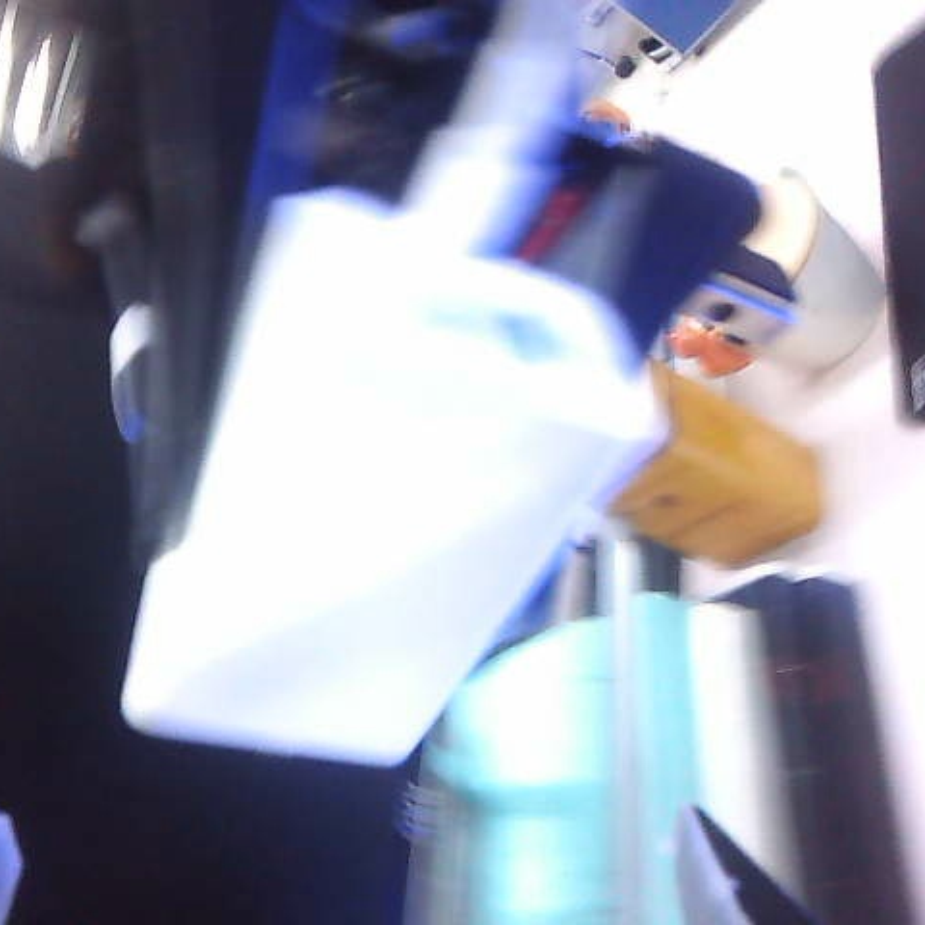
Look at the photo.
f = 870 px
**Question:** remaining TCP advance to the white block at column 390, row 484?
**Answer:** 1.8cm forward.

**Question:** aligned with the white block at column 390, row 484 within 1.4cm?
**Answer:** no

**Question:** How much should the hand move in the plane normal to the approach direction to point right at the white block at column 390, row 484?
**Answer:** 0.6cm right and 3.1cm up.

